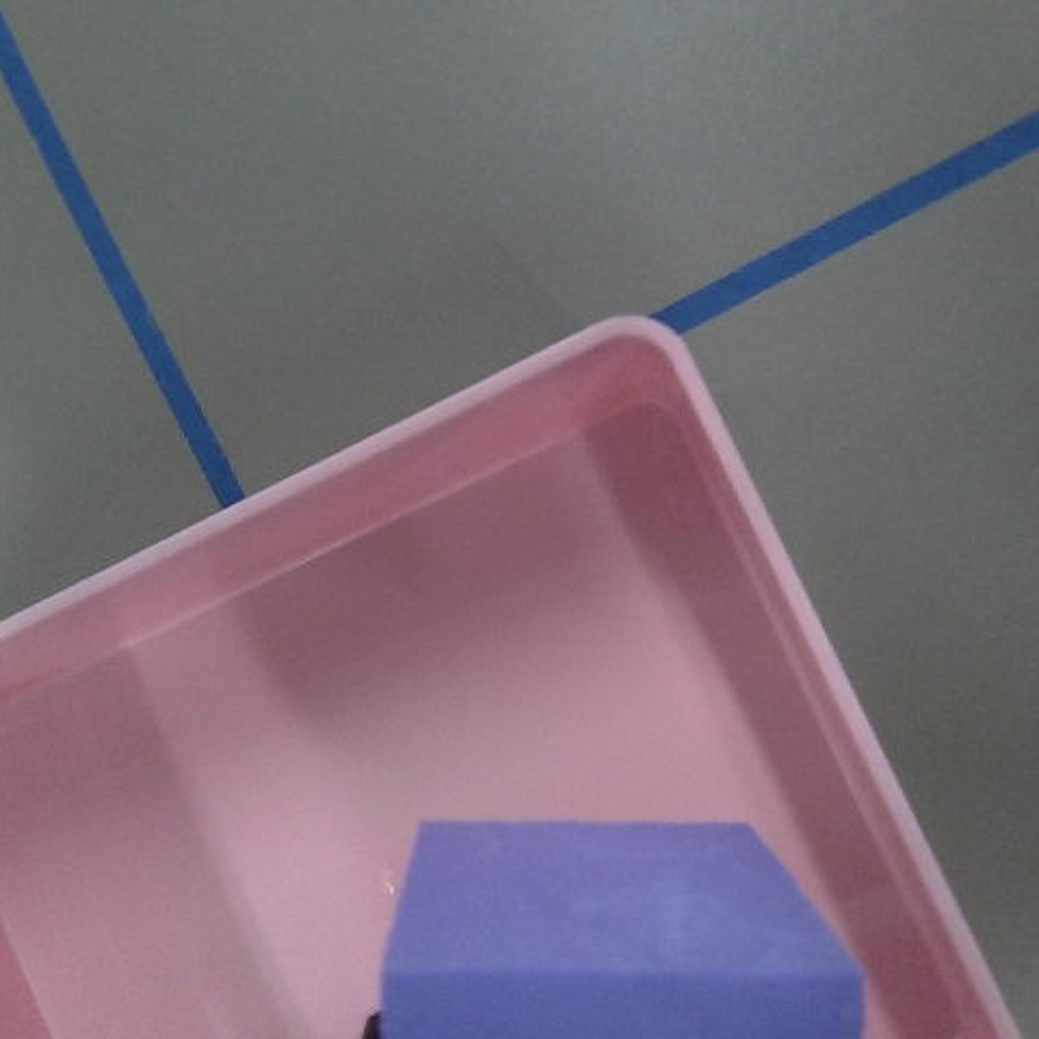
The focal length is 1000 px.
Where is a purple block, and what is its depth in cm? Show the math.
Pixel: (617, 929)
Opposite edges: (392, 930), (834, 930)
Span in the image = 834 − 392 = 442 px
Physical span ≈ 5.0 cm
Depth = focal length × physical span ÷ span in the image = 1000 × 5.0 ÷ 442 = 11.3 cm
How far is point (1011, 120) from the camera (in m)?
0.276
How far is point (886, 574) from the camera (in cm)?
28.7
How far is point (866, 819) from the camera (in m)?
0.288
